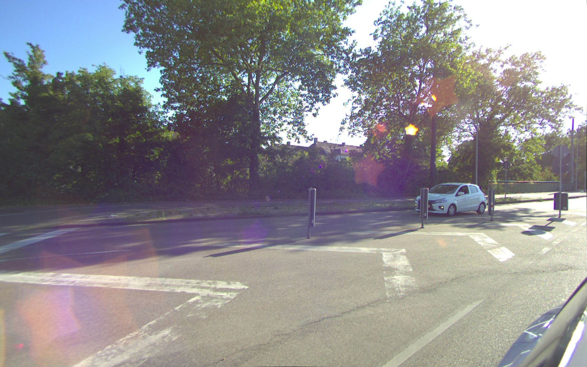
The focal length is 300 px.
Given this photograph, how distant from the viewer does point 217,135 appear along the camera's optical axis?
18.1 metres

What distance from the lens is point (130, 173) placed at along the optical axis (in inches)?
674

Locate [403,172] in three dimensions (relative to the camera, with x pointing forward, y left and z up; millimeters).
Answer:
(24090, -9015, 620)

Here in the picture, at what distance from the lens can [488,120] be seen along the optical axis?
2967 centimetres

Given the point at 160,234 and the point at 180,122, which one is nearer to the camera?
the point at 160,234

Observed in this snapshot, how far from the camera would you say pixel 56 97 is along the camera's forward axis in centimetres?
1774

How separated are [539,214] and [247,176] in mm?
15690

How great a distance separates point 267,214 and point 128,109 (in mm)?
12201

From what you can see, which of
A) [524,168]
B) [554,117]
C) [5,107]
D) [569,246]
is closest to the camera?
[569,246]

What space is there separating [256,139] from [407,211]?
9.42m

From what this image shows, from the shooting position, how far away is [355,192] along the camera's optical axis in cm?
2211

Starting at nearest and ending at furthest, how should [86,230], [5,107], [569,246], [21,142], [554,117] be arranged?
1. [569,246]
2. [86,230]
3. [21,142]
4. [5,107]
5. [554,117]

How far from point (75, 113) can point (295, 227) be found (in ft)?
44.0

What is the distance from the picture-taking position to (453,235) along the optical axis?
8.25 m

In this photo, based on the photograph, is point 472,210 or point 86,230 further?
point 472,210

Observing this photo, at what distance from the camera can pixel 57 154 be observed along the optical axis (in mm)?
16229

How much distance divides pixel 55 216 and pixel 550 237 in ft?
52.2

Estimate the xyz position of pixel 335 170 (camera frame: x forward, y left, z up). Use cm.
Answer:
(2167, -327, 63)

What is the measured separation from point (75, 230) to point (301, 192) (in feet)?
44.7

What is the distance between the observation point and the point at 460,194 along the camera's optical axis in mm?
13758

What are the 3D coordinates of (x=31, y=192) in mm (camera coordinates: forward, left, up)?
(15155, 12912, -604)

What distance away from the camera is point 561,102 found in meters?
24.7

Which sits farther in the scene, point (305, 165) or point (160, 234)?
point (305, 165)
